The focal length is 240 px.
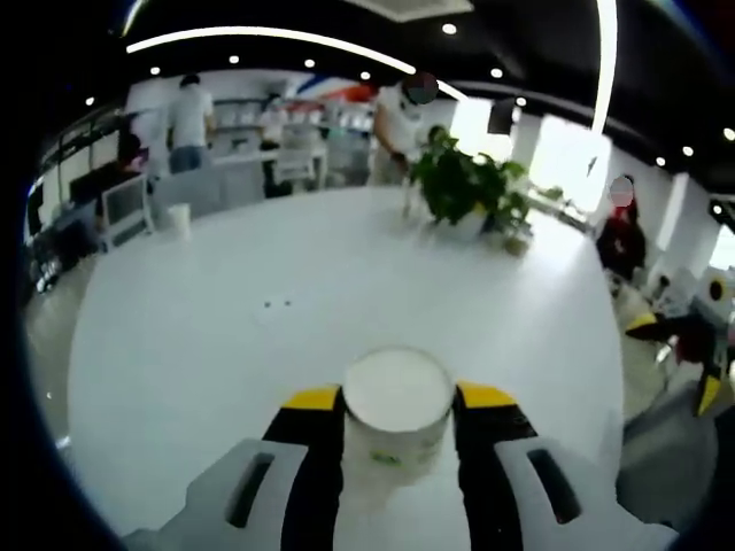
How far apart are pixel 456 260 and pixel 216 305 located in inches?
21.25

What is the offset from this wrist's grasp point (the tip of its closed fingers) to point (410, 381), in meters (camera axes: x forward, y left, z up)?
(-0.017, -0.011, 0.004)

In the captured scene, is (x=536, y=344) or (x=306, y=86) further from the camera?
(x=306, y=86)

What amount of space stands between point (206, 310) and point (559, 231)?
5.423ft

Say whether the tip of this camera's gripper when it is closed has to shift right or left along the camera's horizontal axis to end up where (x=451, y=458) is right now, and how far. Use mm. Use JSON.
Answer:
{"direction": "right", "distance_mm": 65}

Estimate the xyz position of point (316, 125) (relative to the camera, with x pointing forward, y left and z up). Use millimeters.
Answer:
(3866, 1498, 3049)

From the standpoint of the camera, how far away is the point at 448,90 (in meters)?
3.942

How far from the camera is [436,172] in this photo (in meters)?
0.626

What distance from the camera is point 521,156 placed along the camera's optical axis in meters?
3.943

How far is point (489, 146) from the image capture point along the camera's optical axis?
4136 mm

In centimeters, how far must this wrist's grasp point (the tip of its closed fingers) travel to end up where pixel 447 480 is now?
17.2

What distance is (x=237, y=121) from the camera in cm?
298.4

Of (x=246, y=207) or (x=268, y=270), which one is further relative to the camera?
(x=246, y=207)

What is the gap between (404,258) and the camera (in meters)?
0.559

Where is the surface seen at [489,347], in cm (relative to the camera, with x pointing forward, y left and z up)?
(35.9, -15.3, -10.3)

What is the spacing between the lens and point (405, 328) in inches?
14.60

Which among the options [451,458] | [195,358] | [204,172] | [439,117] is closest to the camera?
[451,458]

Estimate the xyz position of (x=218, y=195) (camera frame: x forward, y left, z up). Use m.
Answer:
(0.685, 0.641, 0.319)

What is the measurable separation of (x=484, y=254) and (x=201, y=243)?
778 mm

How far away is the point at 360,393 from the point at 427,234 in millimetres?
649

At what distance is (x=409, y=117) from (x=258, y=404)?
157.8cm

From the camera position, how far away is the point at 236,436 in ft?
0.589

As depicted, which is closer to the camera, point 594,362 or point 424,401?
point 424,401

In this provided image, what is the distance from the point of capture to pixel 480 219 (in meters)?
0.696

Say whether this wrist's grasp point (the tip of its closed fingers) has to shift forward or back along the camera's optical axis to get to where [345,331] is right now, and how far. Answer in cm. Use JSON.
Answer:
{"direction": "forward", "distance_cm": 22.2}

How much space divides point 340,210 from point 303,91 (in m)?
4.684

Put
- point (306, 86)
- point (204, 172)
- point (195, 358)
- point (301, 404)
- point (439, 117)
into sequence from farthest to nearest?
point (439, 117) → point (306, 86) → point (204, 172) → point (195, 358) → point (301, 404)
